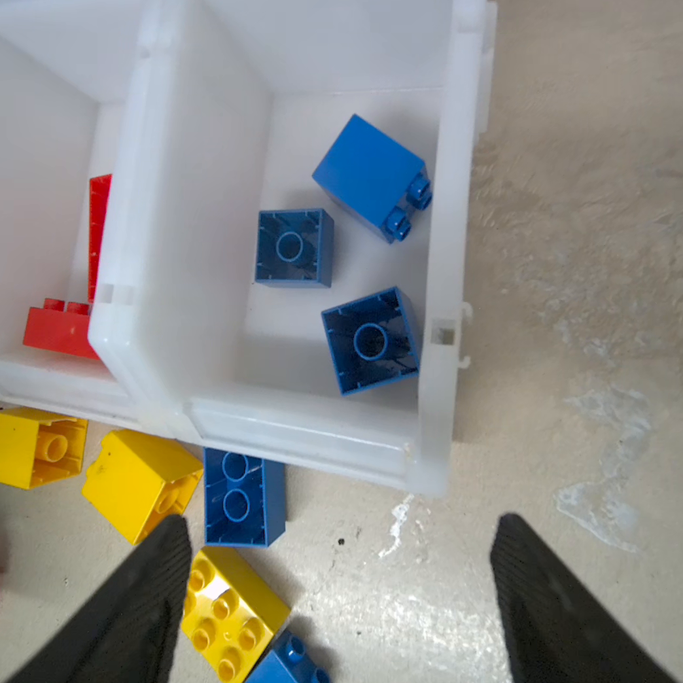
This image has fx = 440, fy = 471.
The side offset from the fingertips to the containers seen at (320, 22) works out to 0.4 in to the left.
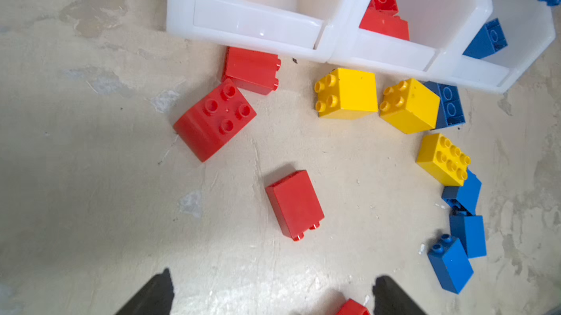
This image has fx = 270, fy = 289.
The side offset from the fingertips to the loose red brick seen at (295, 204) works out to 0.5 in to the right.
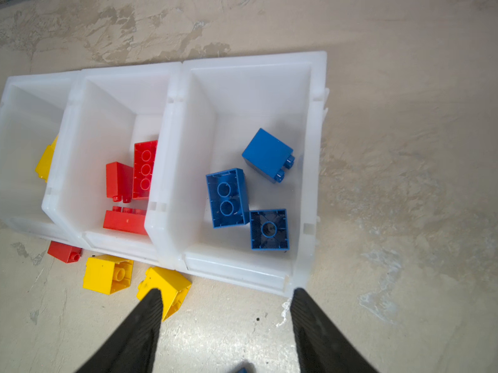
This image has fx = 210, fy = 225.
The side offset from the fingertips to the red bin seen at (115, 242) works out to 4.7 in to the left.
